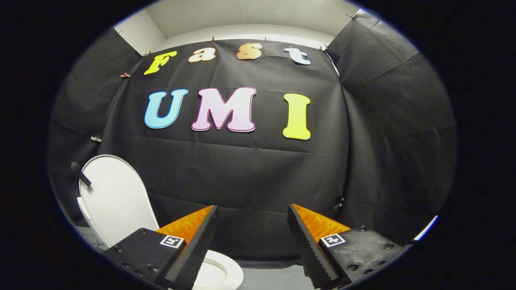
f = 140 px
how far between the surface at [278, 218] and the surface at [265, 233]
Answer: Somewhere around 12.5 cm.
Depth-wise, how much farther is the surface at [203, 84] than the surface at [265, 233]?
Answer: It's 20.3 cm deeper.
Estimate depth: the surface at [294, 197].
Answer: Estimated at 69.7 cm.
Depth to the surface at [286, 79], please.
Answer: About 89.7 cm from the camera.
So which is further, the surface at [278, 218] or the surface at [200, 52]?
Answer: The surface at [200, 52], I'd say.
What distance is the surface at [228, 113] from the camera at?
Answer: The surface at [228, 113] sits about 77.8 cm away.
